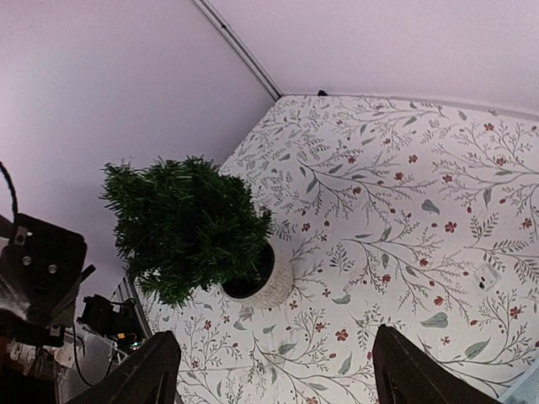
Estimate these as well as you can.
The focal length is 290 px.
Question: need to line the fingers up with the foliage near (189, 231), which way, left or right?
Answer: Left.

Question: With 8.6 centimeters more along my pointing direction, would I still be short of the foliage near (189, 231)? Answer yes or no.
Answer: Yes.

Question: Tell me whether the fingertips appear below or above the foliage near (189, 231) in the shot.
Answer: In the shot, the fingertips are below the foliage near (189, 231).

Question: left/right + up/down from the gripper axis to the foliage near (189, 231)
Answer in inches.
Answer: You'd move 3.2 inches to the left and 2.4 inches down.

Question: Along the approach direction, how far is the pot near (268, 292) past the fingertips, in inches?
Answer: 9.1 inches along the approach axis.

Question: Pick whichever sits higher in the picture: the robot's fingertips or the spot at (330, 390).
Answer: The robot's fingertips are higher in the picture.

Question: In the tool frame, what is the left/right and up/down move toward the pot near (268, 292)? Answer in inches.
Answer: The sideways and vertical offset from the gripper's axis to the pot near (268, 292) is 0.1 inches to the left and 7.5 inches down.

